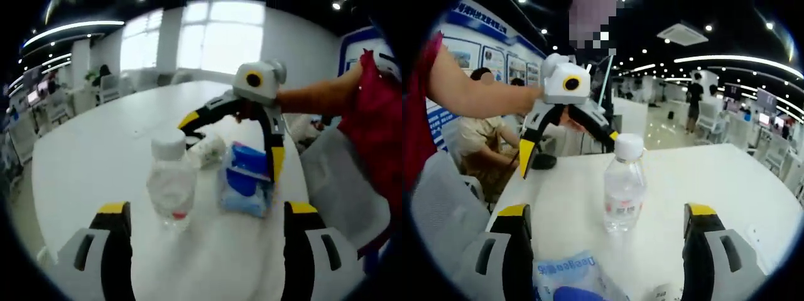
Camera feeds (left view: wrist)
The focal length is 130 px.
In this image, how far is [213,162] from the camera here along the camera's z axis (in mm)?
360

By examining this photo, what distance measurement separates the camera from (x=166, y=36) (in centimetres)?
223.4

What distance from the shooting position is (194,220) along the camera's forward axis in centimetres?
21.8

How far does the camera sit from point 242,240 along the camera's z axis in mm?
190

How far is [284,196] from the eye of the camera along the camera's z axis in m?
0.28

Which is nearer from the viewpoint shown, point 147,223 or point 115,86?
point 147,223

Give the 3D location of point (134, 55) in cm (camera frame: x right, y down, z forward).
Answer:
(-208.0, -263.9, 277.7)

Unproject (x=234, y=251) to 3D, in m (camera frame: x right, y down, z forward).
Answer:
(0.047, 0.178, 0.171)

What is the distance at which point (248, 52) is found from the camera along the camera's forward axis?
194.3cm

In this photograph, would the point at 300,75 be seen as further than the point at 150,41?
No

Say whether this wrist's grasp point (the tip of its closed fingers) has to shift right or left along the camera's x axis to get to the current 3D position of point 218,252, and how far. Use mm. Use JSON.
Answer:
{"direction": "right", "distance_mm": 22}

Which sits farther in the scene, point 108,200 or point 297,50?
point 297,50

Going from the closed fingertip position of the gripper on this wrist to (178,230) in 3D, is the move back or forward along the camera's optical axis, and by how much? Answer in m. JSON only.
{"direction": "forward", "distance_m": 0.073}

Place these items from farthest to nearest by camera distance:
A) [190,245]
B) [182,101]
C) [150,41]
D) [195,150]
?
[150,41] > [182,101] > [195,150] > [190,245]

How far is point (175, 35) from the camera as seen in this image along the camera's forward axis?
7.119ft

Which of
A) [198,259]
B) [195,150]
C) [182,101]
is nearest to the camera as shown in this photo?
[198,259]

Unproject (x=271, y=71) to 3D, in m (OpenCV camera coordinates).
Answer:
(0.095, -0.110, 0.156)

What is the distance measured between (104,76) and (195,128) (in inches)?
102.14

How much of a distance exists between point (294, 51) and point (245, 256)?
2.75 m

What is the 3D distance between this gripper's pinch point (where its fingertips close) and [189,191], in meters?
0.02

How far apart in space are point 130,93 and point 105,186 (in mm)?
2805

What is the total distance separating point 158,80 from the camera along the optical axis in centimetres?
233.0

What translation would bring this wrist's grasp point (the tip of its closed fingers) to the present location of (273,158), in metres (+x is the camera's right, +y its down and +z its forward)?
(0.092, -0.035, 0.037)

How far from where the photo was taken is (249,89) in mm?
190

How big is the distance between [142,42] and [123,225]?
415.6 cm

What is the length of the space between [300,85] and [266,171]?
95.64 inches

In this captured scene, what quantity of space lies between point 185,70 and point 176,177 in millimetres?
3071
